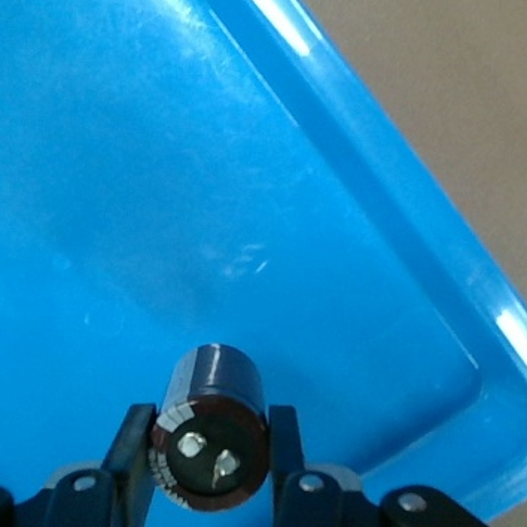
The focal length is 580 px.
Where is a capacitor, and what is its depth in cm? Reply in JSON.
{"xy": [209, 428], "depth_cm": 13.9}
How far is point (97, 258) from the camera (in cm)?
23.3
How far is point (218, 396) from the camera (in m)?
0.140
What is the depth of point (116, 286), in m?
0.234
